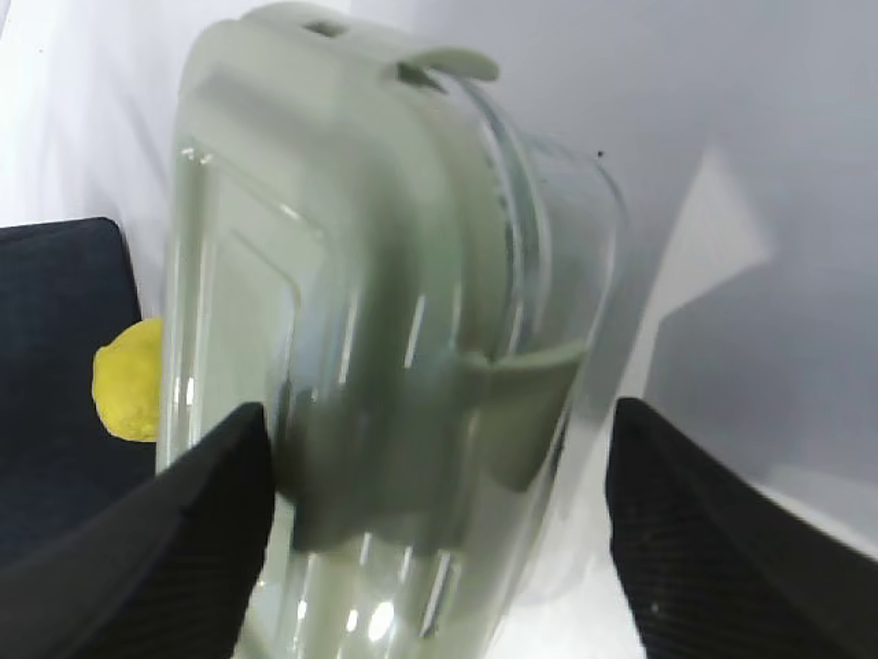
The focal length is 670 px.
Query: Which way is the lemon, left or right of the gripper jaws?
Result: left
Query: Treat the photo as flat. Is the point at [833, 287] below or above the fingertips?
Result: above
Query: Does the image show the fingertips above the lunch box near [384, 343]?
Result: no
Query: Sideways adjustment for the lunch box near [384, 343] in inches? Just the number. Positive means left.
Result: 0.3
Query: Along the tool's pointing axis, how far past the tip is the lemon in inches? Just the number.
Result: 5.2
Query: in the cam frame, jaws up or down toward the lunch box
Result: up
